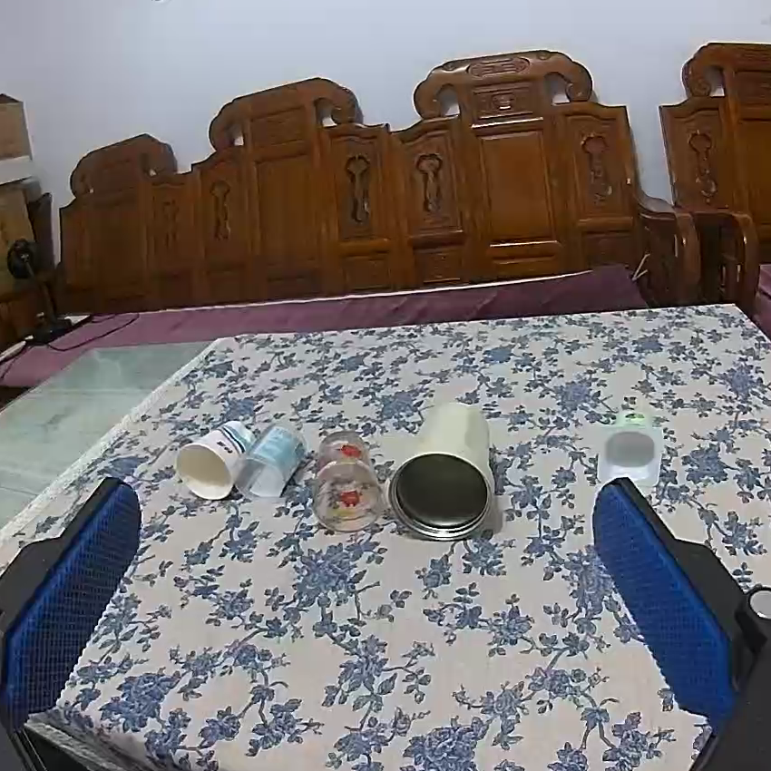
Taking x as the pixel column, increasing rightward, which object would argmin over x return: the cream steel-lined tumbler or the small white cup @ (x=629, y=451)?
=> the cream steel-lined tumbler
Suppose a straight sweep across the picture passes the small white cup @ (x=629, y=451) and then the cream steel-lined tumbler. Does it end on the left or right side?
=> left
